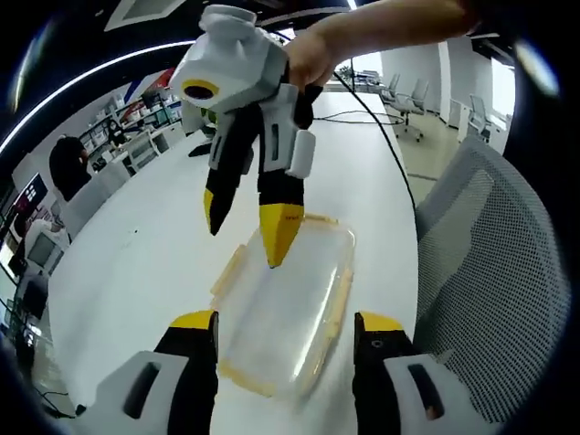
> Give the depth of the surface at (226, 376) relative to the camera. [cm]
It's about 14.8cm away.
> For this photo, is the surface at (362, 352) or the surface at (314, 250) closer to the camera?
It looks like the surface at (362, 352) is nearer.
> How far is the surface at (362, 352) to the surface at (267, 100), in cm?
Around 16.1cm, point to point.
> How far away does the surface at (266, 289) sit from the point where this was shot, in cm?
It's 23.1cm away.
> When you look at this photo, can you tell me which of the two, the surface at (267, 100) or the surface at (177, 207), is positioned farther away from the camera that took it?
Looks like the surface at (177, 207).
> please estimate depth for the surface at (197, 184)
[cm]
The depth is 48.1cm.
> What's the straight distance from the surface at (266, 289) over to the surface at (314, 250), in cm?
I get 8.5cm.
